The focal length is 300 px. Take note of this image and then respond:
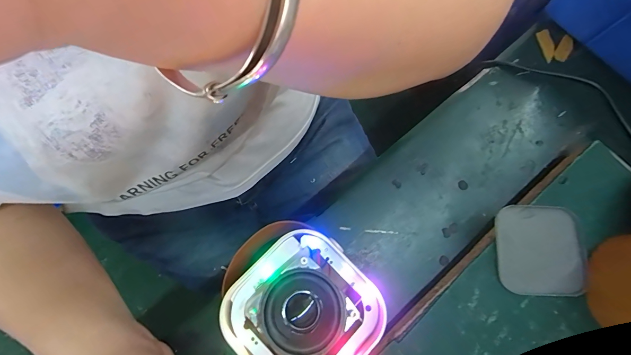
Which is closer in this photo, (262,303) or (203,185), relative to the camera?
(262,303)

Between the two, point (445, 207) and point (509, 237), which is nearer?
point (509, 237)

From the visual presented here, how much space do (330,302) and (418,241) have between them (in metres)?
0.11

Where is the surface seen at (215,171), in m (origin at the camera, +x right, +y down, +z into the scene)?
(-0.102, -0.006, 0.308)

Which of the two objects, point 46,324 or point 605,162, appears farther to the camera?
point 605,162

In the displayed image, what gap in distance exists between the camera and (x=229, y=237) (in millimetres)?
389

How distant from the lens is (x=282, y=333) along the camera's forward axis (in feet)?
0.61

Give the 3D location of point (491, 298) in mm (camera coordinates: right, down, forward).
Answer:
(131, 90, 226)

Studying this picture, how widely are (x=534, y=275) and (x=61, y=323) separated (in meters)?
0.34

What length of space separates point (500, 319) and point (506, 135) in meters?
0.16

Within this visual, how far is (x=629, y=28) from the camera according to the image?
264mm

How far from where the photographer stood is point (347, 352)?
197 millimetres

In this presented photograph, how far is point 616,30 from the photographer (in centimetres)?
27.6

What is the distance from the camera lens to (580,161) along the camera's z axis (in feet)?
0.81

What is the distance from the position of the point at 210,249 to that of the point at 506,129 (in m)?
0.35

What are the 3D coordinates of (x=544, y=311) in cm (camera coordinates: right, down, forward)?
(16.9, 9.8, 22.3)

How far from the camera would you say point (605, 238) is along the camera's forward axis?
0.748 feet

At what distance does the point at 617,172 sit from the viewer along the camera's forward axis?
0.821 ft

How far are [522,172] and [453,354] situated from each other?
17.0 centimetres

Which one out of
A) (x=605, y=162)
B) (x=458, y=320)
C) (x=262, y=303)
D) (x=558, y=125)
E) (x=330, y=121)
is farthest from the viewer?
(x=330, y=121)

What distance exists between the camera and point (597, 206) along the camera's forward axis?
0.24 meters

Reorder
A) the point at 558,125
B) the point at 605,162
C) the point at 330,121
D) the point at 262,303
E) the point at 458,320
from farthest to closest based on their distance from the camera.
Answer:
1. the point at 330,121
2. the point at 558,125
3. the point at 605,162
4. the point at 458,320
5. the point at 262,303

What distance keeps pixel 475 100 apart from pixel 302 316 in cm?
25.1
